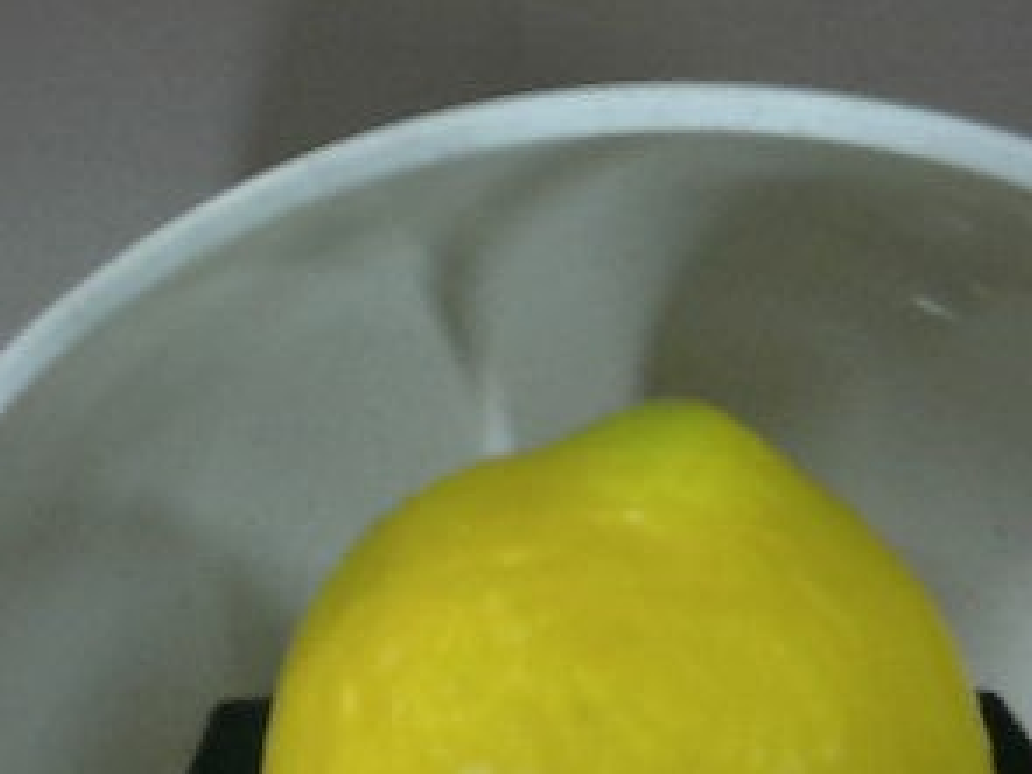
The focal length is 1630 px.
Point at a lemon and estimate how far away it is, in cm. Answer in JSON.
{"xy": [627, 751], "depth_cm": 12.3}
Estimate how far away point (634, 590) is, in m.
0.132
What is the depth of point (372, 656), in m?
0.133
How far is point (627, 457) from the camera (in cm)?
14.9
